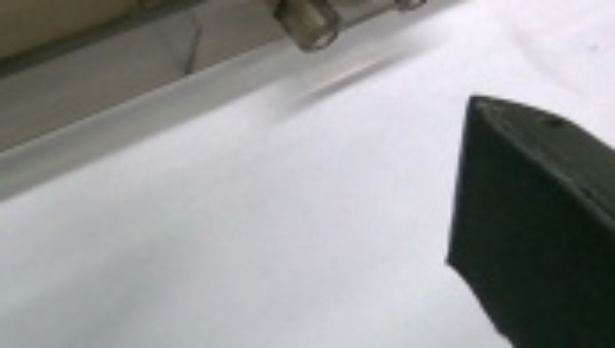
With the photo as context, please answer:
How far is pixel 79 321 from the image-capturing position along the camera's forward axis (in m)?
0.138

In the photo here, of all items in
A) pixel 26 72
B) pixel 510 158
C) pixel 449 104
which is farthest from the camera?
pixel 449 104

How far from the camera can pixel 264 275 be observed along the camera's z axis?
0.153 meters

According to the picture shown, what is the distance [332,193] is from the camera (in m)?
0.165

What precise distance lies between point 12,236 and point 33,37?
0.044m

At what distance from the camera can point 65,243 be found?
0.143m

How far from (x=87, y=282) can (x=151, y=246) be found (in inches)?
0.56

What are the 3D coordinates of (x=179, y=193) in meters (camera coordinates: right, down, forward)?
(-0.026, 0.004, 0.154)

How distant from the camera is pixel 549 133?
9.1 centimetres

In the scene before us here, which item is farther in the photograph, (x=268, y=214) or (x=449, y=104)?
(x=449, y=104)

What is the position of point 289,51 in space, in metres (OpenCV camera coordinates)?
(-0.004, -0.028, 0.177)

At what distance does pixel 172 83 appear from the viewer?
0.164 meters

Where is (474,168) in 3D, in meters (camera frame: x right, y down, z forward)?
(0.019, -0.001, 0.097)

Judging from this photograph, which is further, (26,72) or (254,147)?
(254,147)

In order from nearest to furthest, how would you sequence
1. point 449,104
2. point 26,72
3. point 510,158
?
1. point 510,158
2. point 26,72
3. point 449,104

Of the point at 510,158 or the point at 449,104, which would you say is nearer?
the point at 510,158

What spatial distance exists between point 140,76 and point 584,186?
0.098 meters

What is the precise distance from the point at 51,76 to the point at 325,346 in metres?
0.072

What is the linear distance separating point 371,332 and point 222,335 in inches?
1.13

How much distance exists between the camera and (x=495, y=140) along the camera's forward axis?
0.093 meters

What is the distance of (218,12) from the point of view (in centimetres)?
15.5

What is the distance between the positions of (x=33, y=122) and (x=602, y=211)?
0.106 meters

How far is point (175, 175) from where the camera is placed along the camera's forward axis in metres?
0.156
